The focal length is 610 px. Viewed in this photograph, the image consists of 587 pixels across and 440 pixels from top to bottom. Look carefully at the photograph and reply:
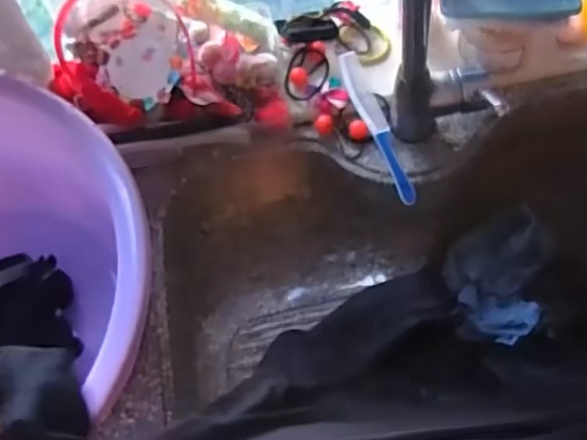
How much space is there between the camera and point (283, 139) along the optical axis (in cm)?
67.1

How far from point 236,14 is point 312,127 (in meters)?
0.14

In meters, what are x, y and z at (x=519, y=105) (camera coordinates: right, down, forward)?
(0.259, -0.130, 0.670)

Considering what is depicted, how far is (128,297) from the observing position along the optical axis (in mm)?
478

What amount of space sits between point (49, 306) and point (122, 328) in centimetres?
18.4

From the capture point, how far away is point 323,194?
0.78 meters

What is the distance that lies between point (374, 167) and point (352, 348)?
19.6 cm

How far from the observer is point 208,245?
758 millimetres

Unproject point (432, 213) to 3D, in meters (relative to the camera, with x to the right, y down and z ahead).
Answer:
(0.170, -0.007, 0.720)

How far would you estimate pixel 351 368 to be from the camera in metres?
0.60

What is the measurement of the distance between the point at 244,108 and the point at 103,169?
0.598ft

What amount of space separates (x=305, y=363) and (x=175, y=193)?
0.804 feet

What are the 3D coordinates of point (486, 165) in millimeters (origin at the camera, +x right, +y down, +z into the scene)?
(240, -67, 731)

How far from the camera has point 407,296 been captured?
64.4cm

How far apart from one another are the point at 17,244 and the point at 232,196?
0.783 feet

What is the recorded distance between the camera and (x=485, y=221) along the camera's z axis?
754 millimetres

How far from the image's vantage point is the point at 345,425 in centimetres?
55.5

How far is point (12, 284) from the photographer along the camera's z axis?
2.044 ft
